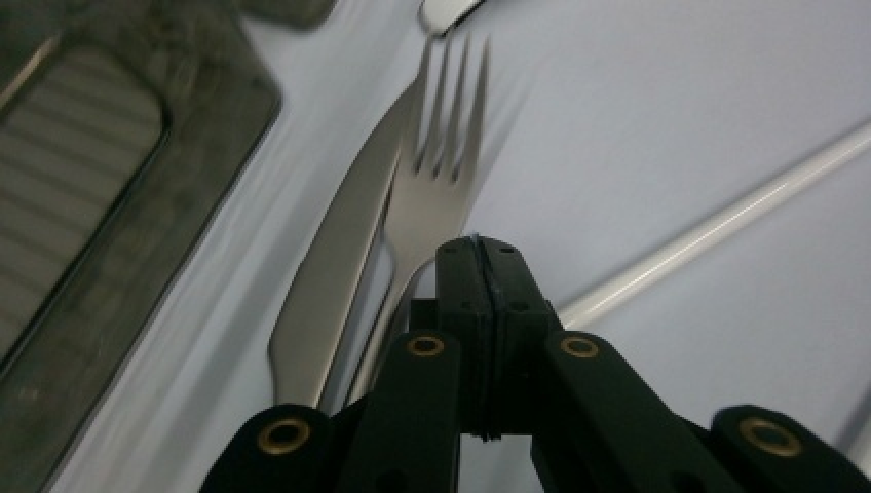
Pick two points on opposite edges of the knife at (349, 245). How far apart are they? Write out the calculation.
Real span ~ 1.6 cm
Endpoints: (317, 235), (368, 251)
Apparent span = sqrt((368 - 317)**2 + (251 - 235)**2) = 53 px
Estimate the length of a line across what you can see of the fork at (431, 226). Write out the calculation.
Real span ~ 2.2 cm
Endpoints: (387, 217), (459, 233)
Apparent span = sqrt((459 - 387)**2 + (233 - 217)**2) = 74 px
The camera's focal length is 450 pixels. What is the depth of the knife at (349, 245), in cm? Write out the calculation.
Distance = focal length * real span / apparent span = 450 * 1.6 / 53 = 13.6 cm
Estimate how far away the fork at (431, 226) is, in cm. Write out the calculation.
Distance = focal length * real span / apparent span = 450 * 2.2 / 74 = 13.4 cm
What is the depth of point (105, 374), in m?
0.123
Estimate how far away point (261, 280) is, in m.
0.133
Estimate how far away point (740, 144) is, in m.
0.130
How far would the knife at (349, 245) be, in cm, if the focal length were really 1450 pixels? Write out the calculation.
Distance = focal length * real span / apparent span = 1450 * 1.6 / 53 = 43.8 cm
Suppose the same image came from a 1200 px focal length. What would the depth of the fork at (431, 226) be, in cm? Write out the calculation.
Distance = focal length * real span / apparent span = 1200 * 2.2 / 74 = 35.7 cm
